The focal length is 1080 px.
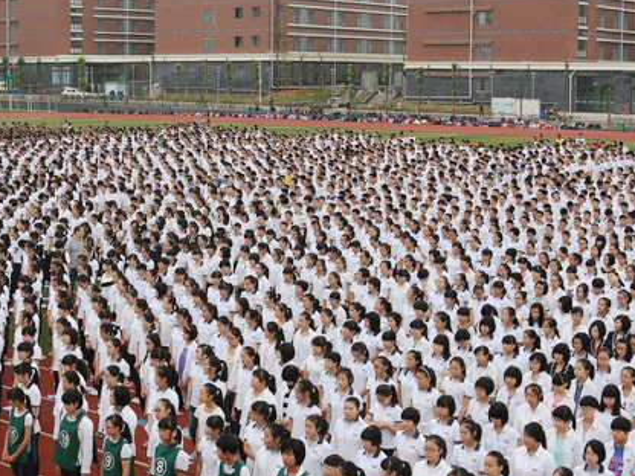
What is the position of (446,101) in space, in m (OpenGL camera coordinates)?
(8.04, 8.65, -69.12)

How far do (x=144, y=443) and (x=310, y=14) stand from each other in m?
69.2

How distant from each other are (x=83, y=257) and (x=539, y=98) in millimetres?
51698

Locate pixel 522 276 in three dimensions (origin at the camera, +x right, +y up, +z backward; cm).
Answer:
(279, -52, -1529)

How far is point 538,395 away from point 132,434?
11.4 ft

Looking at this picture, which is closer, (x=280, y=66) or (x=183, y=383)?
(x=183, y=383)

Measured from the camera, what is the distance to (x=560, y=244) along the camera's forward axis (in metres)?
18.3

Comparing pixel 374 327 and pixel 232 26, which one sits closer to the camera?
pixel 374 327

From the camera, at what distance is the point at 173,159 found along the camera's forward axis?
30719mm

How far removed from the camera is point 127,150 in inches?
1185

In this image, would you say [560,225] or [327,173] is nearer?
[560,225]

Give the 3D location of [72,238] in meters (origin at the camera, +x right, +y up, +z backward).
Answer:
(-4.49, -0.02, -19.40)

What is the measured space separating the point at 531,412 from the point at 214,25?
2812 inches

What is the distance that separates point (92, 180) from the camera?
83.4 ft

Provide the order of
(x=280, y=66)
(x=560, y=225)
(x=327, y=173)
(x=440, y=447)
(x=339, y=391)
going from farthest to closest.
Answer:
(x=280, y=66) → (x=327, y=173) → (x=560, y=225) → (x=339, y=391) → (x=440, y=447)

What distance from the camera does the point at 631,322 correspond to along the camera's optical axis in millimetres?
13423

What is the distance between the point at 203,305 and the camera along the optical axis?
13.5 metres

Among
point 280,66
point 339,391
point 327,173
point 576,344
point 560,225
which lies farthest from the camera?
point 280,66

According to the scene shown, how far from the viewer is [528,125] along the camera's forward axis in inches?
2259

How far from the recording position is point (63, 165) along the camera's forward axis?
28436mm

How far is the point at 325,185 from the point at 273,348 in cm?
1398

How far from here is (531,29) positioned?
218 ft

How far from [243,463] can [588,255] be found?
1071cm
